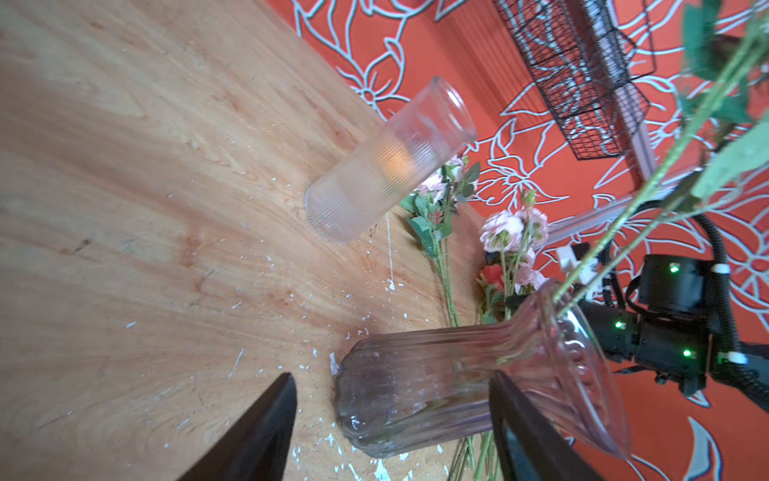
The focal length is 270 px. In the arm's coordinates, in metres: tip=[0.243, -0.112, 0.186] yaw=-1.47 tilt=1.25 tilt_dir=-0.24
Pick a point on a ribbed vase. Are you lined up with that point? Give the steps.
Ribbed vase: at (436, 396)
Where the gripper would land if lowered straight down: (212, 419)
Error right in the image ≈ 0.114 m
Error up in the image ≈ 0.013 m
Image right, in the arm's axes = (cos(yaw), sin(yaw)) = (cos(-1.47), sin(-1.47)) = (0.101, -0.995)
Image up, in the arm's axes = (-sin(yaw), cos(yaw)) = (0.995, 0.101)
Move = error right * image right + error up * image up = 0.114 * (0.101, -0.995) + 0.013 * (0.995, 0.101) = (0.024, -0.112) m
Target = tip + move = (0.243, -0.112) + (0.024, -0.112) = (0.267, -0.224) m
Distance to move = sqrt(0.024^2 + (-0.112)^2) = 0.115 m
Lined up (within 0.02 m)? 0.115 >= 0.02, so no
